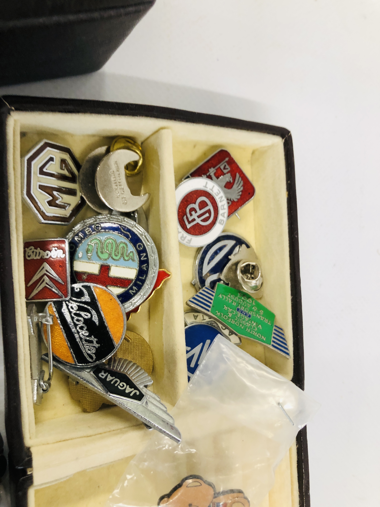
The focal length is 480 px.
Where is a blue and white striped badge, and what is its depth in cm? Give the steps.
Position in the image: (241, 316)
Opposite edges: (198, 291), (290, 353)
Size in pixels = √((290 − 198)² + (353 − 291)²) = 111 px
Actual size ≈ 3.4 cm
Depth = focal length × actual size / size in pixels = 480 × 3.4 / 111 = 14.7 cm
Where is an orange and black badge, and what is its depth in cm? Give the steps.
Position in the image: (86, 326)
Opposite edges: (64, 361), (108, 290)
Size in pixels = √((108 − 64)² + (361 − 290)²) = 84 px
Actual size ≈ 2.2 cm
Depth = focal length × actual size / size in pixels = 480 × 2.2 / 84 = 12.6 cm
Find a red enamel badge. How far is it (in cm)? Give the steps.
Position in the image: (227, 179)
Opposite edges: (208, 159), (248, 202)
Size in pixels = √((248 − 208)² + (202 − 159)²) = 59 px
Actual size ≈ 1.9 cm
Depth = focal length × actual size / size in pixels = 480 × 1.9 / 59 = 15.5 cm
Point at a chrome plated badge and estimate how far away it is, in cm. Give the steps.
Position in the image: (126, 392)
Opposite edges: (44, 354), (181, 436)
Size in pixels = √((181 − 44)² + (436 − 354)²) = 160 px
Actual size ≈ 4.0 cm
Depth = focal length × actual size / size in pixels = 480 × 4.0 / 160 = 12.0 cm
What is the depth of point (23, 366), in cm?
11.1
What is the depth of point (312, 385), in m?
0.179
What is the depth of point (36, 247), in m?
0.123
